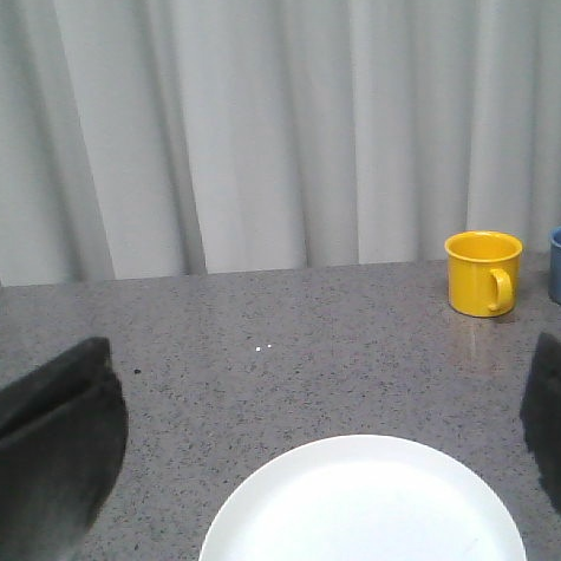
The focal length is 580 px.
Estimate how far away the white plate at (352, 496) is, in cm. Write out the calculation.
Actual size ≈ 17.0 cm
Edges: (229, 497), (497, 497)
Size in the image = 497 - 229 = 268 px
Distance = focal length × actual size / size in the image = 580 × 17.0 / 268 = 36.8 cm
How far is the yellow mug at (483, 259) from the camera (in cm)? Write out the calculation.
Actual size ≈ 9.4 cm
Edges: (483, 230), (483, 315)
Size in the image = 315 - 230 = 85 px
Distance = focal length × actual size / size in the image = 580 × 9.4 / 85 = 64.1 cm
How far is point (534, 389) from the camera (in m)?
0.099
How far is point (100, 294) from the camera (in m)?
0.721
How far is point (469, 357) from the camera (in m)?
0.538
